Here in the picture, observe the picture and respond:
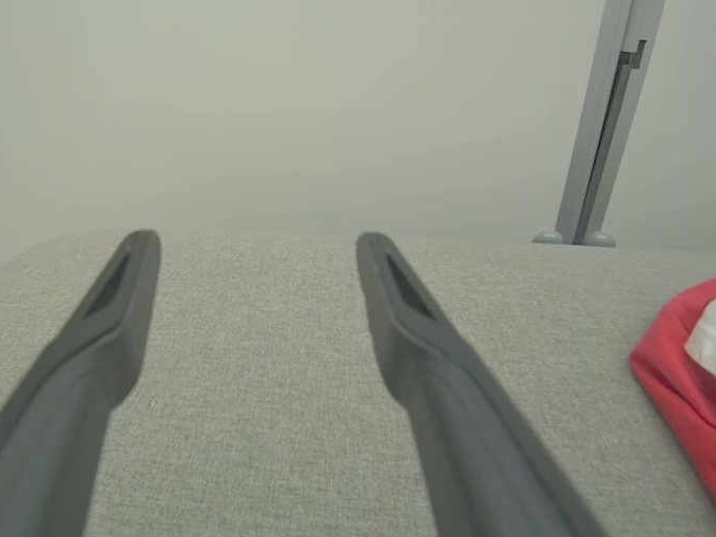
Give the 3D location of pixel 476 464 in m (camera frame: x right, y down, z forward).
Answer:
(0.014, 0.023, 0.066)

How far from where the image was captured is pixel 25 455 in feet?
0.19

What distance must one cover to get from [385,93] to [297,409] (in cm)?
50.7

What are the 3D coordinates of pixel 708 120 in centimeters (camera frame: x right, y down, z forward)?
(43.7, -18.7, 69.4)

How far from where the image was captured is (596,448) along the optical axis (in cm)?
27.0

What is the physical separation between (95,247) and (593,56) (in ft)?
2.02

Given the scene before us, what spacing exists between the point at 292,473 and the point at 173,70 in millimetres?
601

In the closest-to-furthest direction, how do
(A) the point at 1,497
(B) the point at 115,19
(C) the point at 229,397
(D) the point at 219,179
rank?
(A) the point at 1,497
(C) the point at 229,397
(B) the point at 115,19
(D) the point at 219,179

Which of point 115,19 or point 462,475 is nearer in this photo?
point 462,475

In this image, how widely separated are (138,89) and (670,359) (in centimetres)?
67.8

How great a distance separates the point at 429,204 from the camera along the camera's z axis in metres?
0.76

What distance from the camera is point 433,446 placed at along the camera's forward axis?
0.07m

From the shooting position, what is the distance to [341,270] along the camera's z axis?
412mm

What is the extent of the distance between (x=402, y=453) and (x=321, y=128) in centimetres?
53.0

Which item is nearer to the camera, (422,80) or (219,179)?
(422,80)

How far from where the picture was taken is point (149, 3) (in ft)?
2.03

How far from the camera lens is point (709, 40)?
645 mm

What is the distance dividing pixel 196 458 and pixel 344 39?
55.5 centimetres

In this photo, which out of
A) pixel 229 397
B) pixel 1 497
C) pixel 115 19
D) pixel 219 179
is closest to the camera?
pixel 1 497

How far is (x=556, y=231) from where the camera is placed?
0.78 metres

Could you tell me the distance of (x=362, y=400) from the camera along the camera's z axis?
28.7cm

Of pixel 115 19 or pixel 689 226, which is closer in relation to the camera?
pixel 115 19

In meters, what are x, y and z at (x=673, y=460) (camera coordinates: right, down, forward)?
(0.144, 0.088, 0.269)
